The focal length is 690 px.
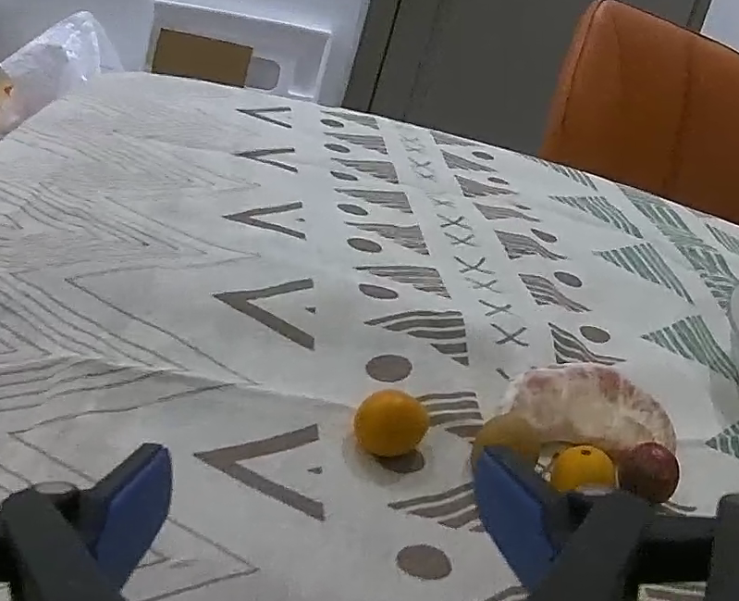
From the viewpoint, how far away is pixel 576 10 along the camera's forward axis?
5.317ft

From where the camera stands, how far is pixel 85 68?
142.9 centimetres

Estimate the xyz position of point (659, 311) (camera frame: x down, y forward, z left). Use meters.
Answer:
(0.007, 0.399, -0.179)

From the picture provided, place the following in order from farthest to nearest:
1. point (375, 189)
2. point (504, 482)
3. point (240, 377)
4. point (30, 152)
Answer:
1. point (375, 189)
2. point (30, 152)
3. point (240, 377)
4. point (504, 482)

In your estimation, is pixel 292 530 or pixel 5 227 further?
pixel 5 227

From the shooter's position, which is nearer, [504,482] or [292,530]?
[504,482]

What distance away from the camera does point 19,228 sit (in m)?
0.29

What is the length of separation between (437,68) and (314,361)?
1.56 meters

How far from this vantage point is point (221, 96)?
0.51 m

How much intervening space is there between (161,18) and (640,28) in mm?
1205

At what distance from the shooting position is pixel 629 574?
3.17 inches

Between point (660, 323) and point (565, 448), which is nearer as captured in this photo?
point (565, 448)

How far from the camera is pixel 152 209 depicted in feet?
1.11

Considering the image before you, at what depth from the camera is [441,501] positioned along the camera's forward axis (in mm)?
233

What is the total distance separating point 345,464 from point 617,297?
232 millimetres

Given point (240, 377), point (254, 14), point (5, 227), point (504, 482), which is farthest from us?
point (254, 14)

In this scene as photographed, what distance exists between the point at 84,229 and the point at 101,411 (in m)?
0.12

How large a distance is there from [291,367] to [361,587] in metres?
0.10

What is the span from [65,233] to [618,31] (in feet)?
2.31

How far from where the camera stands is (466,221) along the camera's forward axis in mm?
417

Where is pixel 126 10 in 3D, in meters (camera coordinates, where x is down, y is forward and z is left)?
(-0.737, 1.561, 0.610)

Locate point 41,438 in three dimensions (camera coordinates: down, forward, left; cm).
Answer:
(4.5, 20.1, 10.5)

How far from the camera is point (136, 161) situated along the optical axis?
379 millimetres
